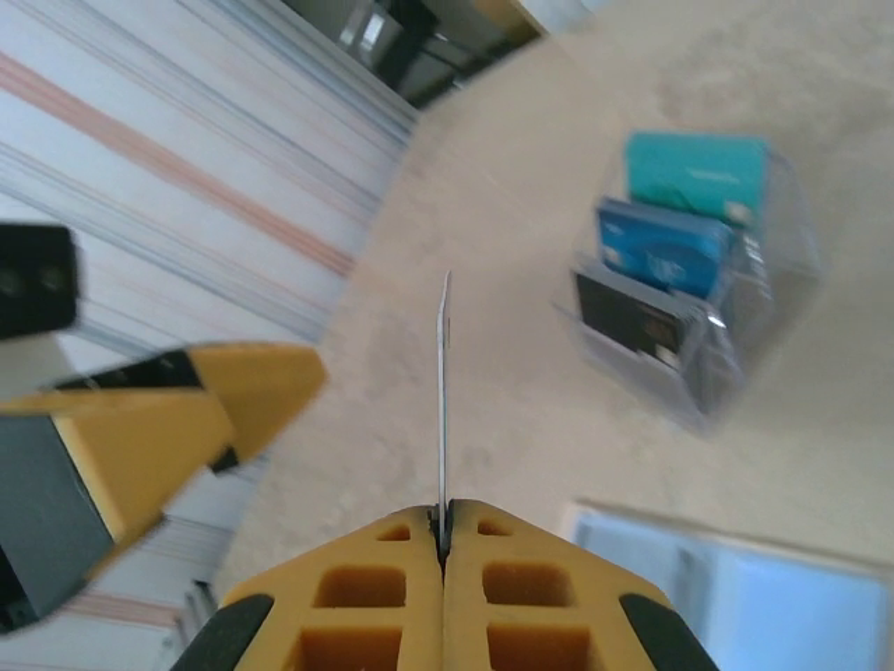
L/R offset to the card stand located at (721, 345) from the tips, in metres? 0.123 metres to the right
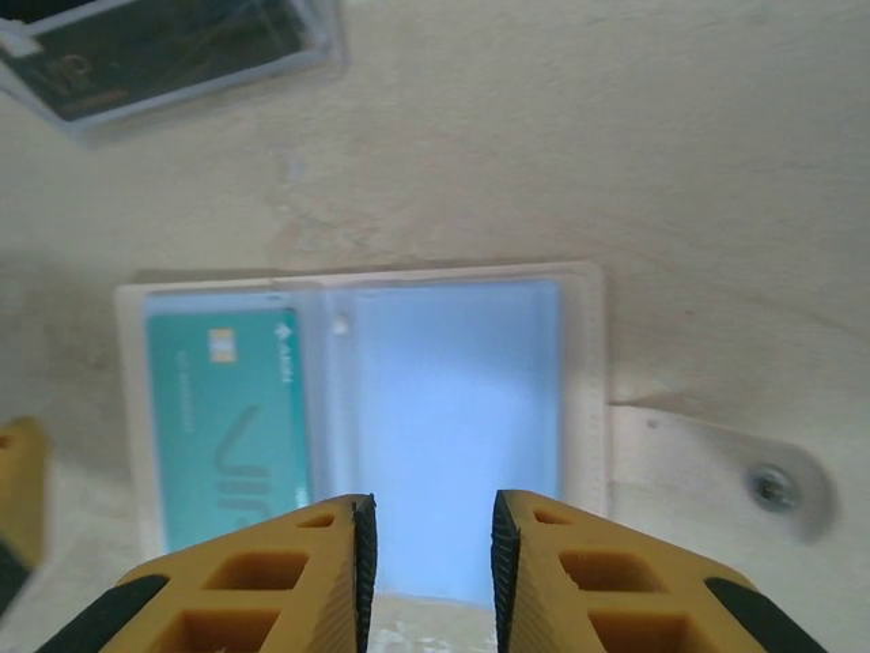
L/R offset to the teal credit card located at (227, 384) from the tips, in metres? 0.069 metres to the left
